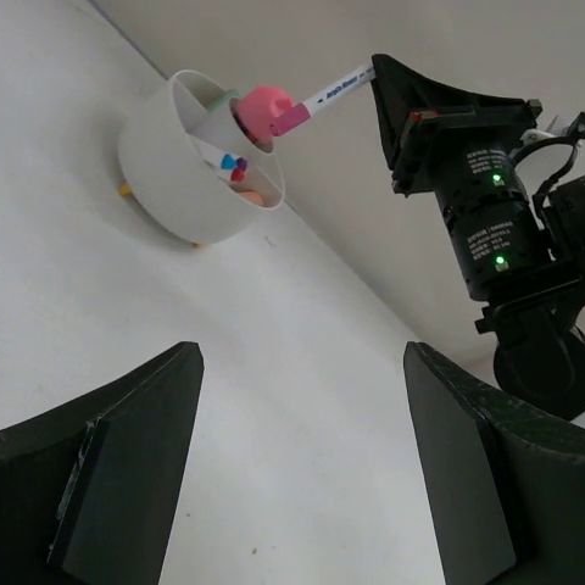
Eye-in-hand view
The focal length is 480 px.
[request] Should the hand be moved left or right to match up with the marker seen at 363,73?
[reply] right
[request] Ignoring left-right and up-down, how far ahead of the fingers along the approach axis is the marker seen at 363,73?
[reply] 287 millimetres
